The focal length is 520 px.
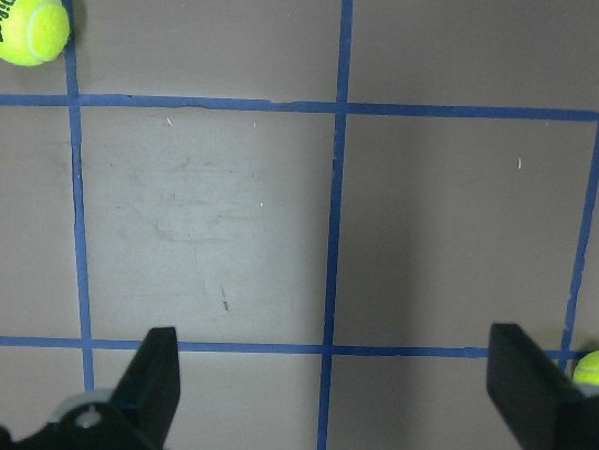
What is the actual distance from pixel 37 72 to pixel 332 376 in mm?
398

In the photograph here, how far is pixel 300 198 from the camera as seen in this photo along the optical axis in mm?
482

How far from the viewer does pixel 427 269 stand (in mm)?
503

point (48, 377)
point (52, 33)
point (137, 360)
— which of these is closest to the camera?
point (137, 360)

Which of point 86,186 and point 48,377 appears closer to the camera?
point 86,186

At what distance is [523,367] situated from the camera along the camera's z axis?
12.3 cm

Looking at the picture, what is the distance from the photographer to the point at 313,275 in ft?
1.65

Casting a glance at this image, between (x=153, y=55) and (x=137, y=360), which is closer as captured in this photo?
(x=137, y=360)

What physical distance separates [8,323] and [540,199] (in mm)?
527

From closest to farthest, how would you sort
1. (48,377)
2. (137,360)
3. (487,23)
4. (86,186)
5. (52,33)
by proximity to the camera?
1. (137,360)
2. (52,33)
3. (487,23)
4. (86,186)
5. (48,377)

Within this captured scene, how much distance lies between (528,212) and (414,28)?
0.20 m

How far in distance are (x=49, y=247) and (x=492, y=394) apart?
45.1cm

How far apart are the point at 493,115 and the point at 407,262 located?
157 millimetres

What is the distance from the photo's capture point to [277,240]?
492 mm

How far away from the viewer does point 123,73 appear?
1.473 feet

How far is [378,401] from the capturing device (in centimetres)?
53.9

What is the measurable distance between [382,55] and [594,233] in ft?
0.87

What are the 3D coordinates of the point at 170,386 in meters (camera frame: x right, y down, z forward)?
(-0.034, 0.042, 0.137)

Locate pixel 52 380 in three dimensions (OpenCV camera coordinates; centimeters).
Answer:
(-25.0, 15.8, 52.4)

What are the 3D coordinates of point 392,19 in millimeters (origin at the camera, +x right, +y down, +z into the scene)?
(81, -178, 442)

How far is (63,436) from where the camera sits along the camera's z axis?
9.5 cm

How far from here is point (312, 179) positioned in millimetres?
477

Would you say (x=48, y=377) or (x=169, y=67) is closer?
(x=169, y=67)
